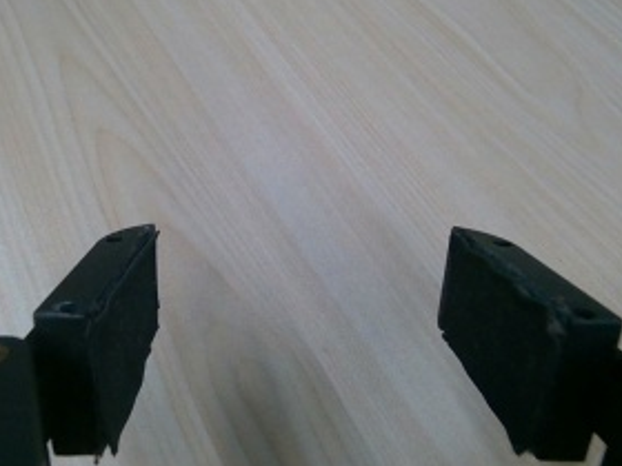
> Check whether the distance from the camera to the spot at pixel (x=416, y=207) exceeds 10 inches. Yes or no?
no
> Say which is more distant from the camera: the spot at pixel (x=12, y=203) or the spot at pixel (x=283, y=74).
the spot at pixel (x=283, y=74)
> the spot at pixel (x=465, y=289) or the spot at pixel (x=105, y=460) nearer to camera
the spot at pixel (x=465, y=289)
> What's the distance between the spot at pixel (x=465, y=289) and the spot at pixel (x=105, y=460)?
approximately 3.9 inches
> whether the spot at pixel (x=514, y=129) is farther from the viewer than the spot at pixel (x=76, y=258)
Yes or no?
yes
